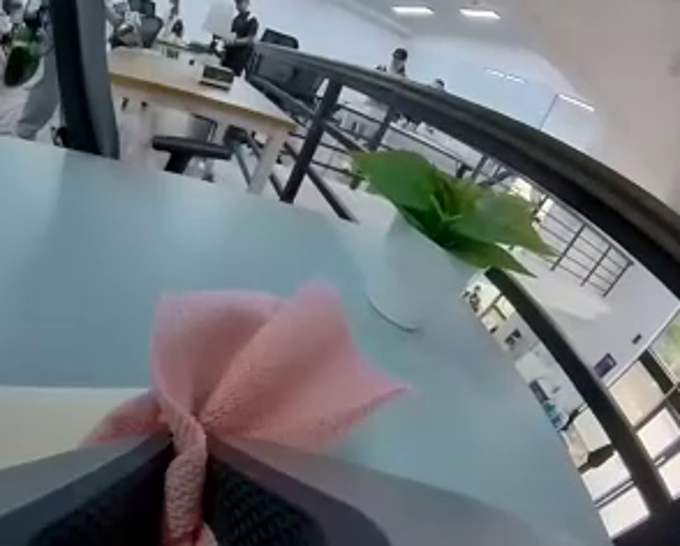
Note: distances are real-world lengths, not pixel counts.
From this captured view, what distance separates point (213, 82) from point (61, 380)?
141.0 centimetres

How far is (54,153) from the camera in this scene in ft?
1.04

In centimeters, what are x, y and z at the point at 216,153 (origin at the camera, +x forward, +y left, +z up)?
(96.4, 34.7, 36.0)

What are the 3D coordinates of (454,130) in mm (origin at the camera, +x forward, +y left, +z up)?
(768, -258, 295)

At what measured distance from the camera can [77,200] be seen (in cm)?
27.6

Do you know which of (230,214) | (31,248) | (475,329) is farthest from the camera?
(475,329)

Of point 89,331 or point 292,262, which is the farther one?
point 292,262

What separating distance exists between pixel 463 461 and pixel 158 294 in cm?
27.8

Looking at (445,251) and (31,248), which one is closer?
(31,248)

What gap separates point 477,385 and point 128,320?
34.9cm

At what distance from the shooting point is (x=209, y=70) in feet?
3.95

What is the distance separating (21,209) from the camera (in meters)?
0.22

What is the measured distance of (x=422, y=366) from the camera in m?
0.36

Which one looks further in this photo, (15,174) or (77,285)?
(15,174)

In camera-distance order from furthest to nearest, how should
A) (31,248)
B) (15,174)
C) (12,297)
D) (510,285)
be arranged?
(510,285) > (15,174) > (31,248) > (12,297)

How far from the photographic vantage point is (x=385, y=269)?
0.38m

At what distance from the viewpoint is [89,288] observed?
8.19 inches

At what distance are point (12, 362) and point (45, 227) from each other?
0.15m

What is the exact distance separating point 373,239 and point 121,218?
382 mm

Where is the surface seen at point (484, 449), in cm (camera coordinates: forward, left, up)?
(30.8, -13.4, -14.9)

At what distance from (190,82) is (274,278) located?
46.61 inches

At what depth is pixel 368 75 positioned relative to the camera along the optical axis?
1.04m

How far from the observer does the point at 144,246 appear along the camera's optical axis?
0.28 metres
